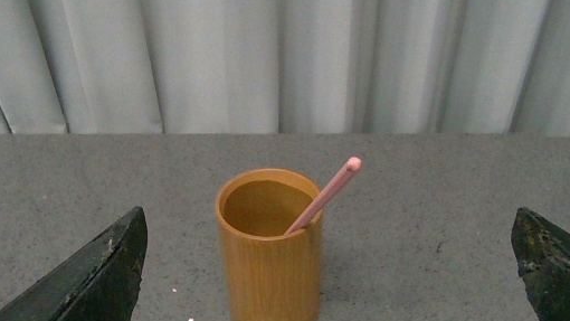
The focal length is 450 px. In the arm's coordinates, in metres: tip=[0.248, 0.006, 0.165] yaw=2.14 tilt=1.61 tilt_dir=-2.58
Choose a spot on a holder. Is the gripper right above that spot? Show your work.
Holder: pixel (271, 265)
Spot straight below the gripper: below the image
Error right in the image ≈ -0.023 m
Error up in the image ≈ 0.156 m
Image right, in the arm's axes = (cos(yaw), sin(yaw)) = (cos(2.14), sin(2.14)) = (-0.539, 0.842)
Image up, in the arm's axes = (-sin(yaw), cos(yaw)) = (-0.842, -0.539)
Move = error right × image right + error up × image up = -0.023 × (-0.539, 0.842) + 0.156 × (-0.842, -0.539) = (-0.119, -0.103) m
Goal = tip + move = (0.248, 0.006) + (-0.119, -0.103) = (0.129, -0.097) m
Length of the move = √((-0.119)² + (-0.103)²) = 0.157 m
Lined up (within 0.02 m)? 0.157 ≥ 0.02, so no
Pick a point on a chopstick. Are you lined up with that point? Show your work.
Chopstick: pixel (323, 196)
Spot straight below the gripper: below the image
Error right in the image ≈ 0.013 m
Error up in the image ≈ 0.143 m
Image right, in the arm's axes = (cos(yaw), sin(yaw)) = (cos(2.14), sin(2.14)) = (-0.539, 0.842)
Image up, in the arm's axes = (-sin(yaw), cos(yaw)) = (-0.842, -0.539)
Move = error right × image right + error up × image up = 0.013 × (-0.539, 0.842) + 0.143 × (-0.842, -0.539) = (-0.127, -0.066) m
Goal = tip + move = (0.248, 0.006) + (-0.127, -0.066) = (0.121, -0.060) m
Length of the move = √((-0.127)² + (-0.066)²) = 0.143 m
Lined up (within 0.02 m)? 0.143 ≥ 0.02, so no
